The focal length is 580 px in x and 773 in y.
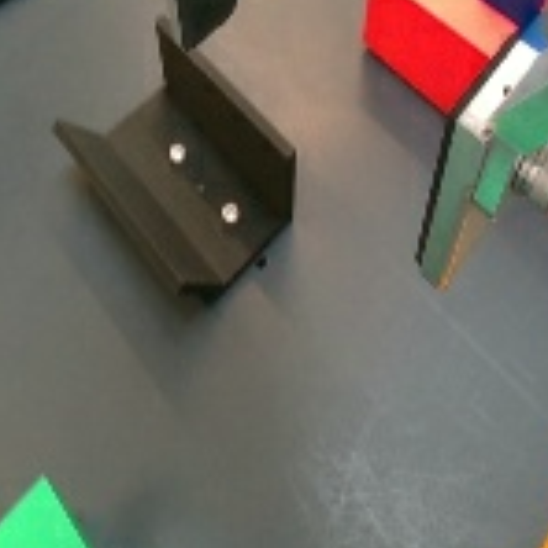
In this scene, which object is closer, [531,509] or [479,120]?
[479,120]

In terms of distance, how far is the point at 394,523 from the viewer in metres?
0.284

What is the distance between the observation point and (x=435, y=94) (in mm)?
387

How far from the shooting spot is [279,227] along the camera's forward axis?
350 mm

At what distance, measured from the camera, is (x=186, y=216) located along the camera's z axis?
35.2cm

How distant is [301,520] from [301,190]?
6.04 inches

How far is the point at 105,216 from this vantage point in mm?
360

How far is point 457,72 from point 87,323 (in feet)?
0.839

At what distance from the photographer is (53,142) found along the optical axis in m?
0.385

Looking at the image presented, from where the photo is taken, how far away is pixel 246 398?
0.311m

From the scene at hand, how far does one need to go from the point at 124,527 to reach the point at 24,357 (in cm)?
9.5

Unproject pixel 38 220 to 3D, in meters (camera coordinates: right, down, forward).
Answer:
(-0.146, -0.025, 0.359)

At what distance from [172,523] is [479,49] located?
0.266 meters

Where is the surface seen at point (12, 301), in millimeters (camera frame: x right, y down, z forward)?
(-151, 12, 336)

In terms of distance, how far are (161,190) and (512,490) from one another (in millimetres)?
236

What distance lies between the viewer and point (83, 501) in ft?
0.953

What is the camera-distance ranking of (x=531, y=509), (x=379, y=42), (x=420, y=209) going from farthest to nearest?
(x=379, y=42)
(x=420, y=209)
(x=531, y=509)

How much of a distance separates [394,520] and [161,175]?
20.5 centimetres

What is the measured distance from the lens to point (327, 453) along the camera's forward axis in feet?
0.979

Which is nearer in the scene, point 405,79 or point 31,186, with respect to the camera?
point 31,186

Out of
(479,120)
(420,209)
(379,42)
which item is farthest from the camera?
(379,42)

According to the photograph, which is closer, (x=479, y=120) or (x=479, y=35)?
(x=479, y=120)

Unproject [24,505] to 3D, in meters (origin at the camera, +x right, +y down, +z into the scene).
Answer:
(-0.104, 0.072, 0.245)
